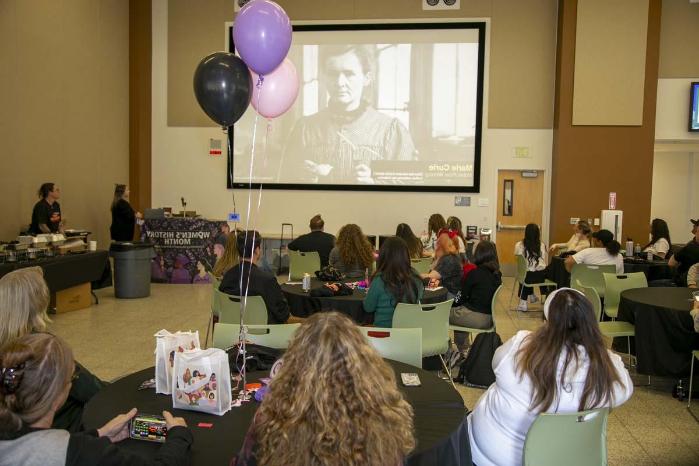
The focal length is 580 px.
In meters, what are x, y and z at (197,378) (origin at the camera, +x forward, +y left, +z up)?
(2.10, 0.55, -0.53)

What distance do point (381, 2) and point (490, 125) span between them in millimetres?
3030

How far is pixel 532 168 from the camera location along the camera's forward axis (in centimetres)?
1061

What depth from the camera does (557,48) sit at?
1030cm

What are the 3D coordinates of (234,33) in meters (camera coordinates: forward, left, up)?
(3.85, 0.77, 1.33)

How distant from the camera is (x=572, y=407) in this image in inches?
87.5

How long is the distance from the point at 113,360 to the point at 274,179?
20.8ft

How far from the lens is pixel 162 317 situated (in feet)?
22.5

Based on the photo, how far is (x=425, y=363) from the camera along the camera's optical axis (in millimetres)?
4500

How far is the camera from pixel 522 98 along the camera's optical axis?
10461mm

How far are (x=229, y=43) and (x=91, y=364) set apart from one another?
7.72 meters

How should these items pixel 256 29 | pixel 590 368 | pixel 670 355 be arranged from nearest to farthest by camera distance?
pixel 590 368, pixel 256 29, pixel 670 355

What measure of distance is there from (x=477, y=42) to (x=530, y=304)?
16.5ft

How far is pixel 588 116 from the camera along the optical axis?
32.9 ft

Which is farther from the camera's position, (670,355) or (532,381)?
(670,355)

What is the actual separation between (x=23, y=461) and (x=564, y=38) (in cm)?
1045

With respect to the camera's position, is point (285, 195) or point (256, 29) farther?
point (285, 195)

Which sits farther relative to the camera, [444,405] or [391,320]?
[391,320]

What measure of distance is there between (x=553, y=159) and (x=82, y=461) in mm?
10177

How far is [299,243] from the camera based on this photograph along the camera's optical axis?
281 inches

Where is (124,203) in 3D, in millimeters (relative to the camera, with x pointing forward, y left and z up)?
(8992, 3507, 468)

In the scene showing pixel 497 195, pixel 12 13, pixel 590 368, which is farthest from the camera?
pixel 497 195

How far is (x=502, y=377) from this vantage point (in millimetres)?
2270
